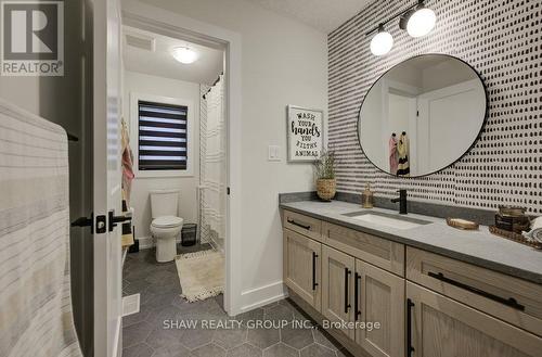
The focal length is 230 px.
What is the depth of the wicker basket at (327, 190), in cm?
198.6
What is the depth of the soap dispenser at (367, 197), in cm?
178.1
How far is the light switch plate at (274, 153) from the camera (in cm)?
192.9
